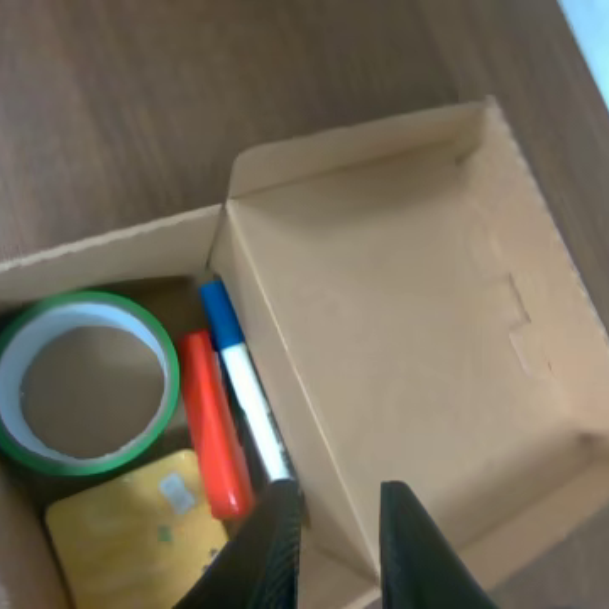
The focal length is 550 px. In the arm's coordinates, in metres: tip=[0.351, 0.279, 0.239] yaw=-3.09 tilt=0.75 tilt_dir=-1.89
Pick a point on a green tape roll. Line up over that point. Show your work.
Green tape roll: pixel (82, 310)
Spot straight below the gripper: (213, 467)
Error right in the picture: about -0.074 m
Error up in the picture: about 0.079 m
Picture right, in the arm's axes = (cos(yaw), sin(yaw)) = (cos(-3.09), sin(-3.09)) = (-0.999, -0.052)
Picture up, in the arm's axes = (-sin(yaw), cos(yaw)) = (0.052, -0.999)
Move = error right * picture right + error up * picture up = -0.074 * (-0.999, -0.052) + 0.079 * (0.052, -0.999) = (0.078, -0.075) m
Goal = tip + move = (0.351, 0.279) + (0.078, -0.075) = (0.429, 0.204) m
Distance to move = sqrt(0.078^2 + (-0.075)^2) = 0.108 m
Lined up before the move (within 0.02 m)? 0.108 >= 0.02, so no
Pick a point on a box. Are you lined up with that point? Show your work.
Box: pixel (442, 378)
Spot straight below the gripper: (213, 467)
Error right in the picture: about 0.101 m
Error up in the picture: about 0.045 m
Picture right, in the arm's axes = (cos(yaw), sin(yaw)) = (cos(-3.09), sin(-3.09)) = (-0.999, -0.052)
Picture up, in the arm's axes = (-sin(yaw), cos(yaw)) = (0.052, -0.999)
Move = error right * picture right + error up * picture up = 0.101 * (-0.999, -0.052) + 0.045 * (0.052, -0.999) = (-0.099, -0.050) m
Goal = tip + move = (0.351, 0.279) + (-0.099, -0.050) = (0.252, 0.229) m
Distance to move = sqrt((-0.099)^2 + (-0.050)^2) = 0.111 m
Lined up (within 0.02 m)? 0.111 >= 0.02, so no
